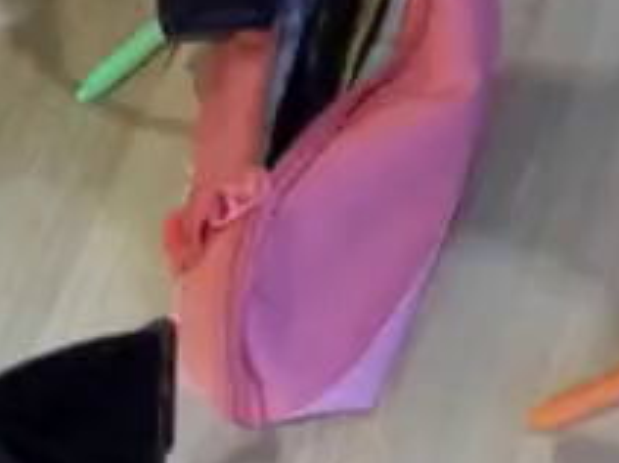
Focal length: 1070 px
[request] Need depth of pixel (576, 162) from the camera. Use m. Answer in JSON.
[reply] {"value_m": 0.417}
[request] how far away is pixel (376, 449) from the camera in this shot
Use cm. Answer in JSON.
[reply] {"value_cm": 38.5}
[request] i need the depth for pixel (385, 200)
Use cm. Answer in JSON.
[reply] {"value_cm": 34.5}
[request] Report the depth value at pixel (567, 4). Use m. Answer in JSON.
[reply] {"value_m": 0.441}
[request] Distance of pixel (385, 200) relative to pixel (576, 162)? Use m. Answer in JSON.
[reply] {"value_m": 0.105}
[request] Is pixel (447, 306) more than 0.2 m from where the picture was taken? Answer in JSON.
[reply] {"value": true}
